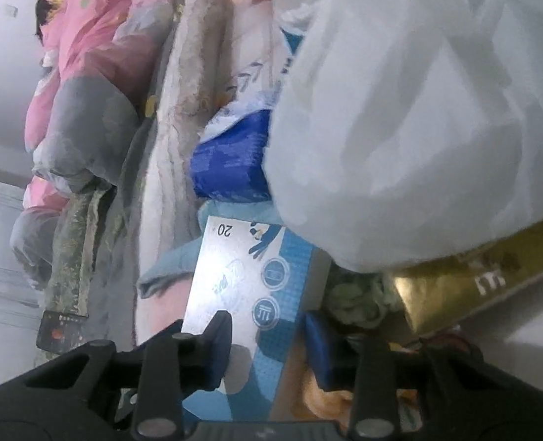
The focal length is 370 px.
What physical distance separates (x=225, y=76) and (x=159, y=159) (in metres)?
0.142

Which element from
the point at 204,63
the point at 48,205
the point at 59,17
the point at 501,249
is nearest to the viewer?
the point at 501,249

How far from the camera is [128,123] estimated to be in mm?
594

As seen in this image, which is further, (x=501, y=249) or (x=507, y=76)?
(x=501, y=249)

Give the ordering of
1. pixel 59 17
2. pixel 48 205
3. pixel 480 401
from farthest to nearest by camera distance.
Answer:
1. pixel 59 17
2. pixel 48 205
3. pixel 480 401

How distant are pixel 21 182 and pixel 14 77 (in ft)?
3.038

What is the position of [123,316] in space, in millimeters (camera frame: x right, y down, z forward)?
(-145, 92, 334)

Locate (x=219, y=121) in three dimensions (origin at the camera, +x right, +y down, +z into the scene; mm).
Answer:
(-42, -80, 291)

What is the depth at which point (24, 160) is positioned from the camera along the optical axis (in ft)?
9.452

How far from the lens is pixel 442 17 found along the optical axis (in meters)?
0.086

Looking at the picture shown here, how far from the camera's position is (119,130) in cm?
57.6

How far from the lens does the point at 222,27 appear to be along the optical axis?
489mm

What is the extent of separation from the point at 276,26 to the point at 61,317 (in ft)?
1.935

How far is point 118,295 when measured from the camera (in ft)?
1.183

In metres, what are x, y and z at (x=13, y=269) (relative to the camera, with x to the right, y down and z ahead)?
(-1.875, 0.333, 2.208)

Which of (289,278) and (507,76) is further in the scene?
(289,278)

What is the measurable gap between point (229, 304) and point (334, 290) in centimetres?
4.4

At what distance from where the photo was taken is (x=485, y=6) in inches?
2.94

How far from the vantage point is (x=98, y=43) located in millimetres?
1114

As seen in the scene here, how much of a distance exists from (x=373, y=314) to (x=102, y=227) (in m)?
0.601

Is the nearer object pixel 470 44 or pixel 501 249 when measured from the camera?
pixel 470 44

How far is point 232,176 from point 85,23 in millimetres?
1306

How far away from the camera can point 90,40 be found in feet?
3.682
